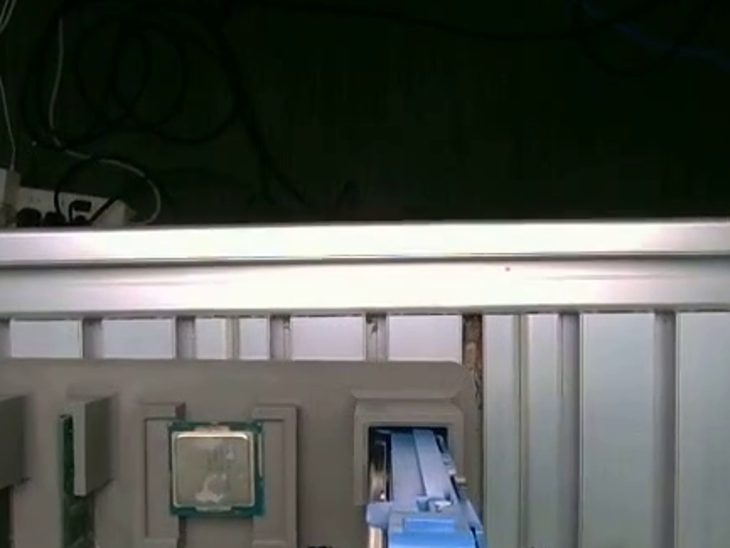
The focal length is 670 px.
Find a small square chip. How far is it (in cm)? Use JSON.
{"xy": [213, 454], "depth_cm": 25.9}
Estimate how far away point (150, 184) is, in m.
1.114
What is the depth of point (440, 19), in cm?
109.8
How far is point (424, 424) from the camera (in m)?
0.235
